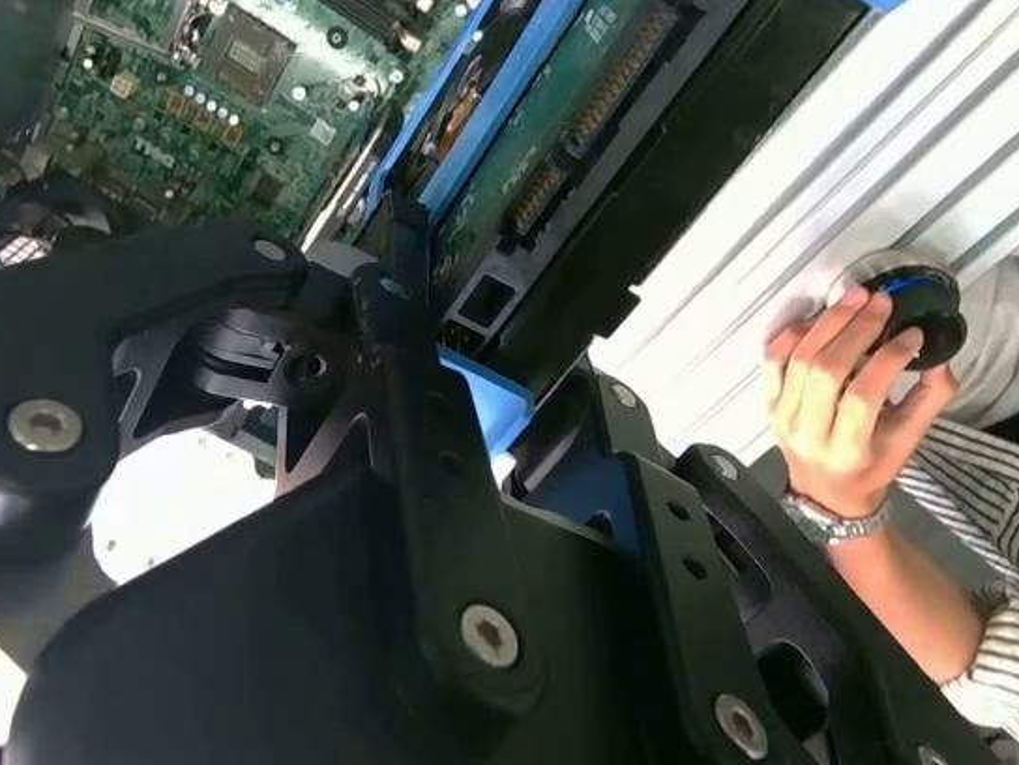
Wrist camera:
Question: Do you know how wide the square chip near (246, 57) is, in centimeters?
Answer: 4.3

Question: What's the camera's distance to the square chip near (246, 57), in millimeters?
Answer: 417

